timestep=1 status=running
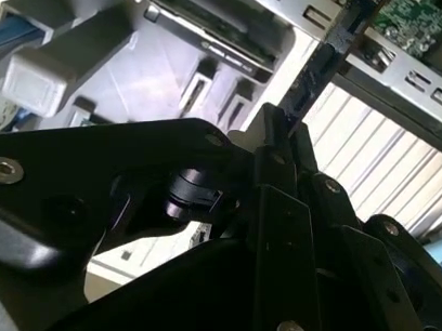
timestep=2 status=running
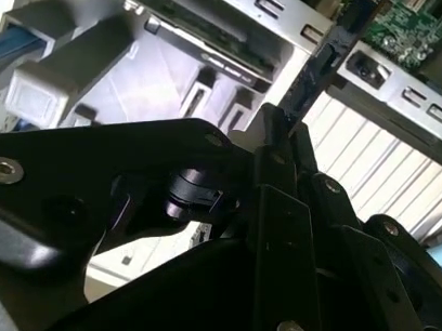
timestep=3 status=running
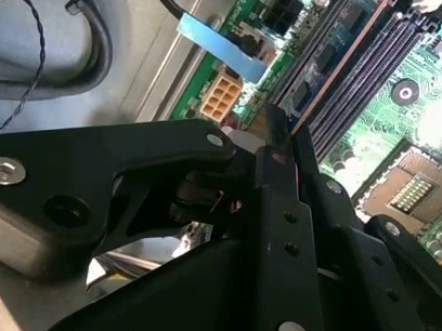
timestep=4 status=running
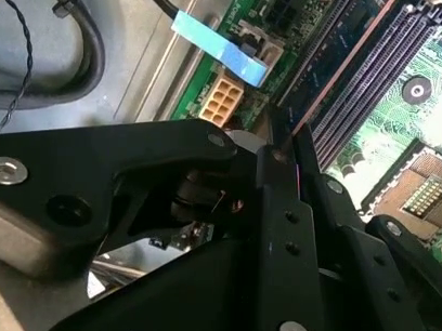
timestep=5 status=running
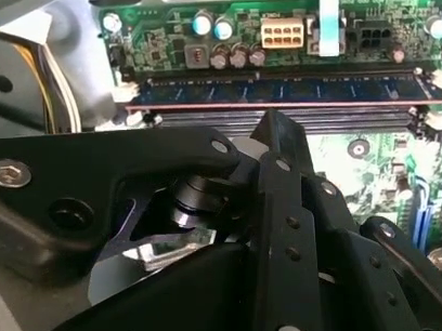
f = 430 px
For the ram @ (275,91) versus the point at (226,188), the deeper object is the ram @ (275,91).
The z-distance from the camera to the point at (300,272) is 78 mm.
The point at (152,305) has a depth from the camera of 69 mm.
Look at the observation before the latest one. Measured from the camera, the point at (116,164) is 87 mm away.
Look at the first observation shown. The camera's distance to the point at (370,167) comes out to 395 mm.
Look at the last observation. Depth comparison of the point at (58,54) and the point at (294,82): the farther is the point at (58,54).
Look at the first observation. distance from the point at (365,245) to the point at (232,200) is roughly 36 mm
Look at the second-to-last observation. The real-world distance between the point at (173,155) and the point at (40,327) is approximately 45 mm.
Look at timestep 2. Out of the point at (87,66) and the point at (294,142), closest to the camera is the point at (294,142).
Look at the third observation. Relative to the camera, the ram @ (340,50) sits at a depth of 161 mm.
